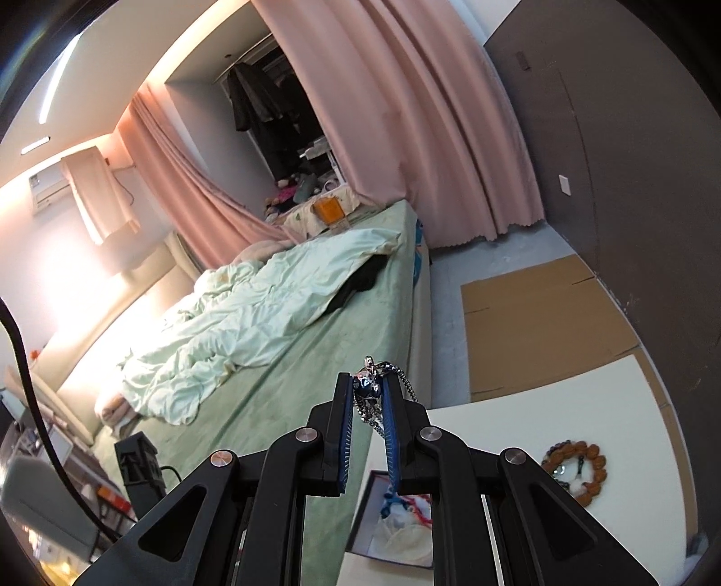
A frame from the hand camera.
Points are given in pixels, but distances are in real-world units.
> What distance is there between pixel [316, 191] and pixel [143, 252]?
160.1 cm
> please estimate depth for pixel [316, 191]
221.9 cm
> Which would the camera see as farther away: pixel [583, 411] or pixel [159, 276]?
Pixel [159, 276]
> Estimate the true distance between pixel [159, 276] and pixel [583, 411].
257.9 cm
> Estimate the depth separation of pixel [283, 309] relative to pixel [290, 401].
28.8 cm
